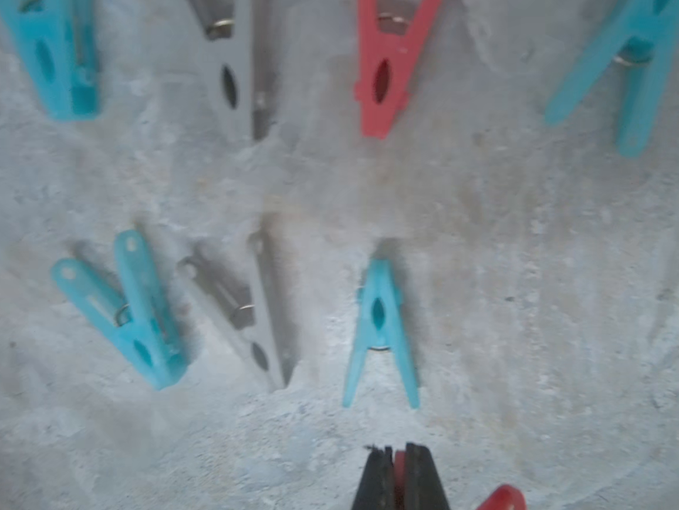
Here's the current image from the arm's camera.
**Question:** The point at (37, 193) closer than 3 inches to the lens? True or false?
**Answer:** false

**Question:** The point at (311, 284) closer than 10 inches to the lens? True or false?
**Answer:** true

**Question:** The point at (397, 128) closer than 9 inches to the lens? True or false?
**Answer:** true

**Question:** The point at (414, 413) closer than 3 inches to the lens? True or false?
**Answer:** false

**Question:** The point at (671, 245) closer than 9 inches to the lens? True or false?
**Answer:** true

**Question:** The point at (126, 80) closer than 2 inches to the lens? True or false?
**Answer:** false

